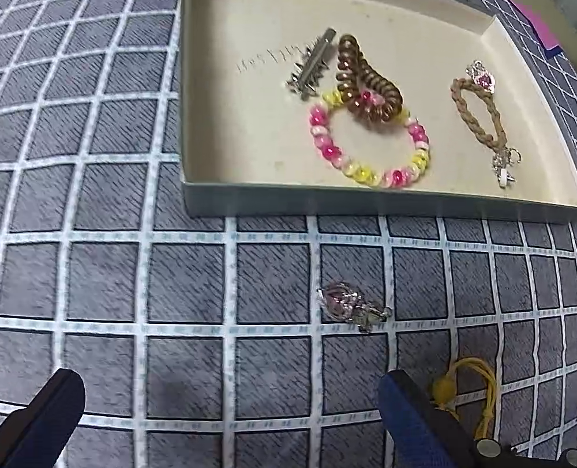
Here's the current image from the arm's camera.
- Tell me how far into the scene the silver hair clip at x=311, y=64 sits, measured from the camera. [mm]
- 198 mm
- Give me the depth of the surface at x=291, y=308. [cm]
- 15.9 cm
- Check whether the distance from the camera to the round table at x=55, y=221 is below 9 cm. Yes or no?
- No
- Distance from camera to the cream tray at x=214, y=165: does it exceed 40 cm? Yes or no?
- No
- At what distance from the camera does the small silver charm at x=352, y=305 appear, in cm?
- 16.4 cm
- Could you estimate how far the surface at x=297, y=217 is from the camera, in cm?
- 17.5 cm
